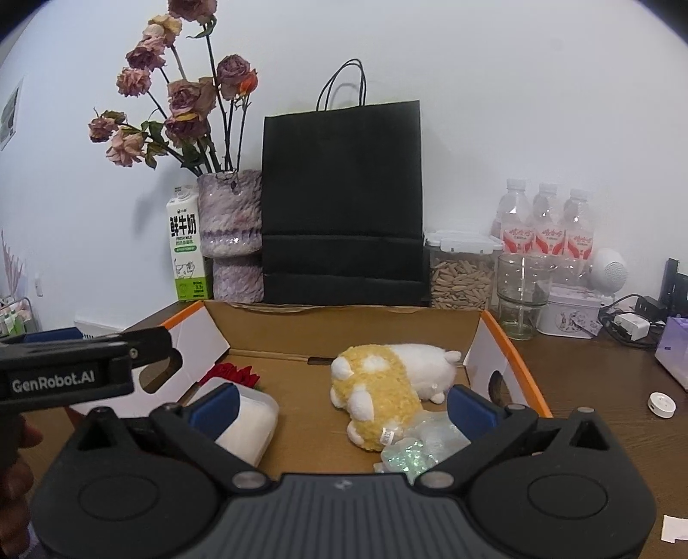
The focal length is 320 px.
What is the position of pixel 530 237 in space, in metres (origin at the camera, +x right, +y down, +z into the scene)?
(0.303, -0.119, 0.449)

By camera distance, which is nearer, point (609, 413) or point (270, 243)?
point (609, 413)

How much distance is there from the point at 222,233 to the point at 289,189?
5.38 inches

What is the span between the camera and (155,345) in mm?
149

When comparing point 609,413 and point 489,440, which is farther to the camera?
point 609,413

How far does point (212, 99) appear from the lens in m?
0.378

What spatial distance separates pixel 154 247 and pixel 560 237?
90.2cm

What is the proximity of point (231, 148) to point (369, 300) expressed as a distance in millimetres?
379

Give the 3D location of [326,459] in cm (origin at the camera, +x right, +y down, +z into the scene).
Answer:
(-1.4, 11.6, 23.0)

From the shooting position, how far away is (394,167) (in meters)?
0.414

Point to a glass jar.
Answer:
(523,293)

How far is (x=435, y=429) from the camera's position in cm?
17.1

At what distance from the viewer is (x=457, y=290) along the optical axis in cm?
45.8

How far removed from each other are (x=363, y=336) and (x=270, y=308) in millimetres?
110

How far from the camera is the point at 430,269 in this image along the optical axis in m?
0.465

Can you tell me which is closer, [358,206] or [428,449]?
[428,449]

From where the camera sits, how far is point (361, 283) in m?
0.484

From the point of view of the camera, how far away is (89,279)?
0.836 meters
